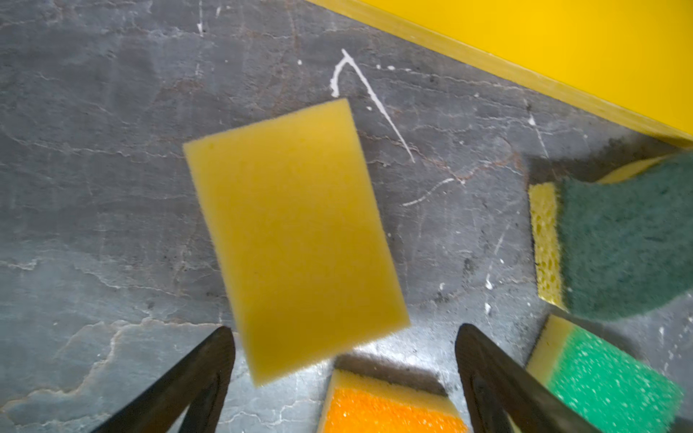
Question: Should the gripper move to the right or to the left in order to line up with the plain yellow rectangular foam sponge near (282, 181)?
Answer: Left

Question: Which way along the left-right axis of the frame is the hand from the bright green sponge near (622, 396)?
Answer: Left

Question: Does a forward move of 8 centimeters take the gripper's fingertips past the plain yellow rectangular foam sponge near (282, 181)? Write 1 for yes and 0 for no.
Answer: 1

